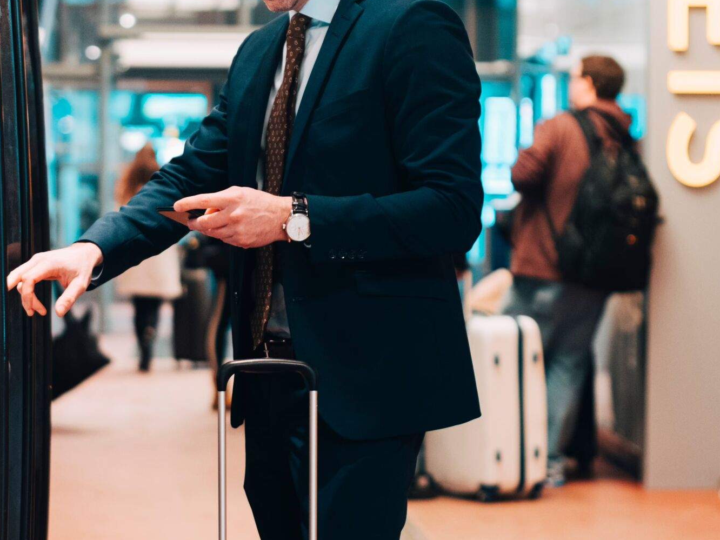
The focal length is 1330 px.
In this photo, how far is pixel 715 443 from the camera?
5.68 meters

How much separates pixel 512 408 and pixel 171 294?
3.98 m

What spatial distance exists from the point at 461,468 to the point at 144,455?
4.99 ft

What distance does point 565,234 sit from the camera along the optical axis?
18.6 ft

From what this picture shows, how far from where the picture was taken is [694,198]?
5.63 m

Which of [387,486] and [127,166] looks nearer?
[387,486]

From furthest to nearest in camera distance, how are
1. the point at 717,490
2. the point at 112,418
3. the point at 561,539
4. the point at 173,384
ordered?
1. the point at 173,384
2. the point at 112,418
3. the point at 717,490
4. the point at 561,539

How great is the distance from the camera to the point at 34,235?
6.71 feet

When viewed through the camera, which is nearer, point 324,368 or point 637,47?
point 324,368

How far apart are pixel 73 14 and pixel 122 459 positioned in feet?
20.9

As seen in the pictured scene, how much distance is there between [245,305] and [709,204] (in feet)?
12.9

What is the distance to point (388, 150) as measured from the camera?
6.51 feet

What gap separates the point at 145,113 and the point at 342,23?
381 inches

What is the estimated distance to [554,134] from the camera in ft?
19.0

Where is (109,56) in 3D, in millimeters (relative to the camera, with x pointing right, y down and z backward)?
(-2174, -1854, -11405)

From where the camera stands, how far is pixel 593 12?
6775 millimetres

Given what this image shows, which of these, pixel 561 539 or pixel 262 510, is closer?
pixel 262 510

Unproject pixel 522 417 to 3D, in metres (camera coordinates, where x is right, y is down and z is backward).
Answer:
(0.64, 0.58, -5.38)

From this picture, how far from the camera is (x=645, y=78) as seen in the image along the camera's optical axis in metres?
5.61

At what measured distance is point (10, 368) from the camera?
185cm

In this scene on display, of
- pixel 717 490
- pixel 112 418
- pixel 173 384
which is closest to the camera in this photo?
pixel 717 490

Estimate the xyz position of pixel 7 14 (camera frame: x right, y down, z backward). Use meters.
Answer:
(-0.51, -0.37, -1.90)

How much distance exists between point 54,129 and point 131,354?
7.83ft
